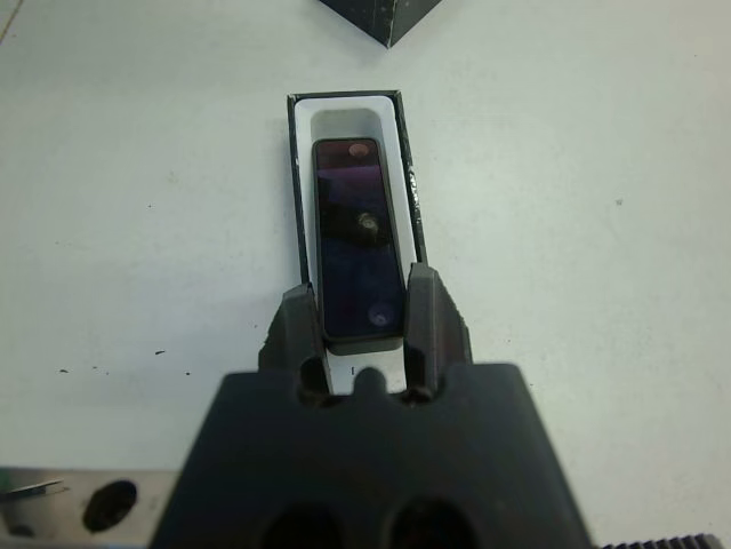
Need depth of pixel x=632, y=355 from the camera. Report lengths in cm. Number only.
15.5
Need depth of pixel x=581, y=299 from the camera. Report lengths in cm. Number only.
15.7
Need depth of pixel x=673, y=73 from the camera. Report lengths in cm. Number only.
19.3
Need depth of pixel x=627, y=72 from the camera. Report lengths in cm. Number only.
18.9
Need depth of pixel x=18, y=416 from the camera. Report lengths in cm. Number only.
12.2
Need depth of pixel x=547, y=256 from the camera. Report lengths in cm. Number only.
16.0
